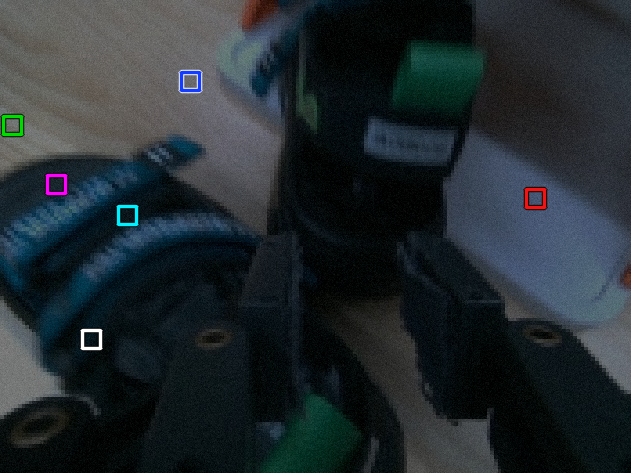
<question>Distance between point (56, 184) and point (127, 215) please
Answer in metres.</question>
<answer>0.036 metres.</answer>
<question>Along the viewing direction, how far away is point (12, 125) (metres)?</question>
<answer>0.225 metres.</answer>
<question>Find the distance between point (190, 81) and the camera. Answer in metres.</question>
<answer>0.243 metres.</answer>
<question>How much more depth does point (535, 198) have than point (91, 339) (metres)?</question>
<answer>0.085 metres.</answer>
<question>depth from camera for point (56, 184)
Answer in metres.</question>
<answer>0.155 metres.</answer>
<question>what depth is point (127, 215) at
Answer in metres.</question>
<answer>0.142 metres.</answer>
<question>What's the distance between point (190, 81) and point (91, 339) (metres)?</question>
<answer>0.168 metres.</answer>
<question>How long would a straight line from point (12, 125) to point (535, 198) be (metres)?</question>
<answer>0.271 metres.</answer>
